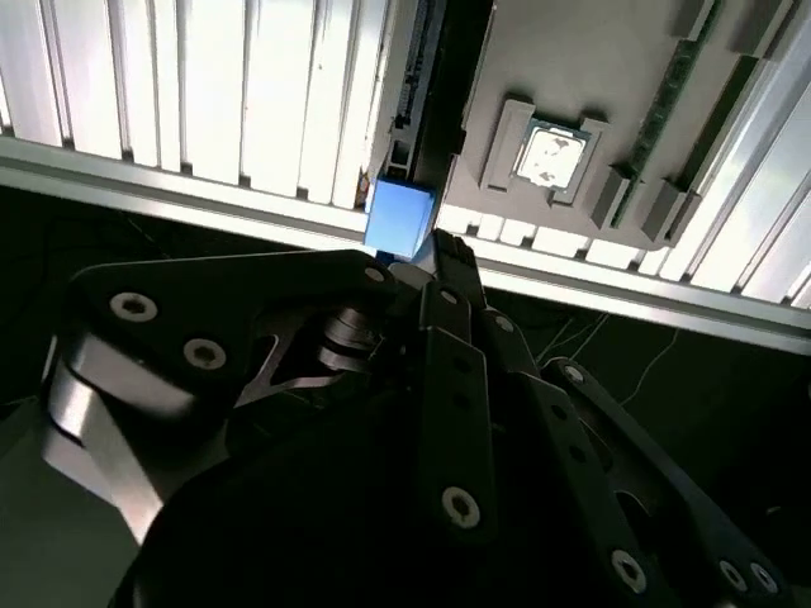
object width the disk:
2.2 cm
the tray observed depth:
28.4 cm
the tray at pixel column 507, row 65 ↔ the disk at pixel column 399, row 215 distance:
16.3 cm
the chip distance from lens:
29.9 cm
